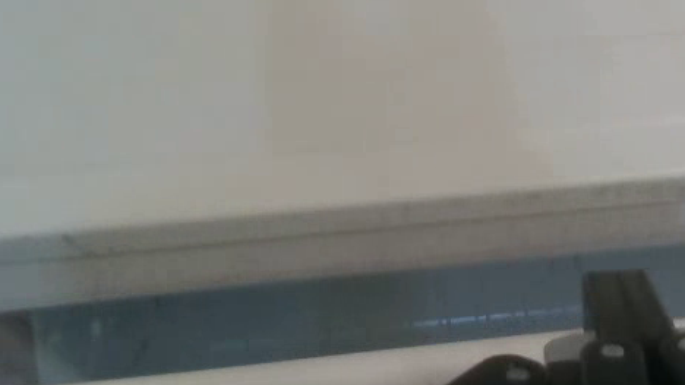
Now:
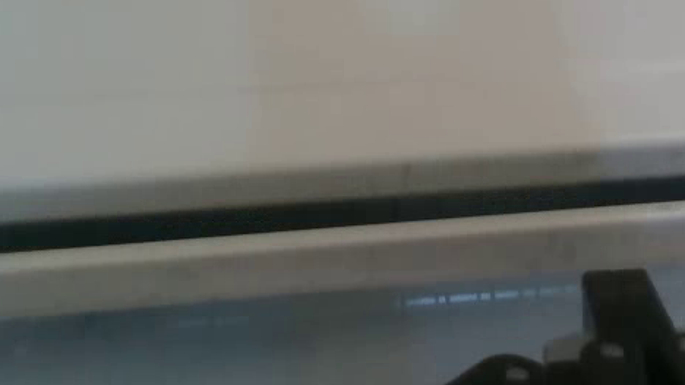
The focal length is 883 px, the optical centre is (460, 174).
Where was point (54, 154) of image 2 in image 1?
[162, 204]
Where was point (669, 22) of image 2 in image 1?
[598, 99]
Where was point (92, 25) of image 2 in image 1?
[184, 112]
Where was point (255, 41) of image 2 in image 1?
[299, 120]
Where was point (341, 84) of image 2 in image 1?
[361, 149]
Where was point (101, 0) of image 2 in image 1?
[189, 94]
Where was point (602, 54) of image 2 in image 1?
[548, 124]
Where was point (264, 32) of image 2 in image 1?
[305, 114]
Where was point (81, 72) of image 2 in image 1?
[177, 146]
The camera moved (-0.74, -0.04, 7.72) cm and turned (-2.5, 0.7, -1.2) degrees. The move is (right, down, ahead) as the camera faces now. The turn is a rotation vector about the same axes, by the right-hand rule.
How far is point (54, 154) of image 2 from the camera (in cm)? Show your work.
In image 1: (162, 204)
Lens distortion: small
Corrected for the turn = (162, 204) rotated by (2.5, -0.7, 1.2) degrees = (150, 159)
Disparity in x = 150 - 54 = 96 px
Pixels from centre = 150 - 460 = -310 px
Depth = (focal length * move right - pixels from centre * move ahead) / disparity = (883 * (-0.74) - (-310) * 7.72) / 96 = (-653.42 - (-2393.2)) / 96 = 1739.78 / 96 = 18.1 cm
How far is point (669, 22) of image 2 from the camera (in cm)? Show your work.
In image 1: (598, 99)
Lens distortion: small
Corrected for the turn = (598, 99) rotated by (2.5, -0.7, 1.2) degrees = (590, 63)
Disparity in x = 590 - 669 = -79 px
Pixels from centre = 590 - 460 = 130 px
Depth = (focal length * move right - pixels from centre * move ahead) / disparity = (883 * (-0.74) - 130 * 7.72) / (-79) = (-653.42 - 1003.6) / (-79) = -1657.02 / (-79) = 21.0 cm
